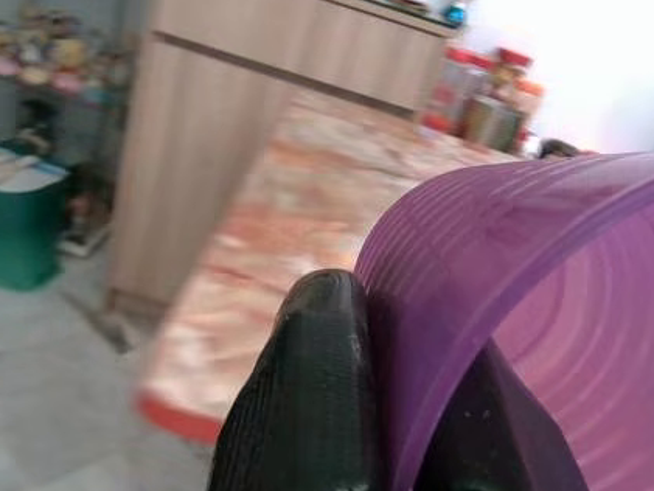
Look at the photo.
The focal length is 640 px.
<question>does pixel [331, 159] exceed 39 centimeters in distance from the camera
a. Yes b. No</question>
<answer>a.</answer>
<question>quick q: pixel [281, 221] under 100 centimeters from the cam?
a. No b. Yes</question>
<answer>b.</answer>
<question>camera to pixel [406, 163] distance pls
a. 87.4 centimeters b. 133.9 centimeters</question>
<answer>a.</answer>
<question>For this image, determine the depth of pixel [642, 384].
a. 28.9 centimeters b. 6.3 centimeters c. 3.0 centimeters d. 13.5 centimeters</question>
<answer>d.</answer>
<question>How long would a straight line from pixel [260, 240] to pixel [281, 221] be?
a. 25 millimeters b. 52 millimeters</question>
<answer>b.</answer>
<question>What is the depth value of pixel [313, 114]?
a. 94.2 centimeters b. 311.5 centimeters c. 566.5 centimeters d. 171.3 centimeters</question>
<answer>a.</answer>
